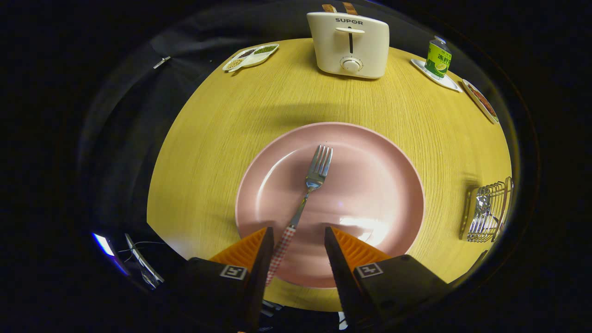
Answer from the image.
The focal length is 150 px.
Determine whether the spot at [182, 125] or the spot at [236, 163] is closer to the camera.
spot at [236, 163]
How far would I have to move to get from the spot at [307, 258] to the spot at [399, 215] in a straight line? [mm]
116
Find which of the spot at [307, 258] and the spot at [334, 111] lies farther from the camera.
spot at [334, 111]
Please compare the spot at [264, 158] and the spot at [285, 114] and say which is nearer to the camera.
spot at [264, 158]
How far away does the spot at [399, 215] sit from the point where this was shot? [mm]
139
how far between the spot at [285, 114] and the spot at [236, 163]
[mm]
111
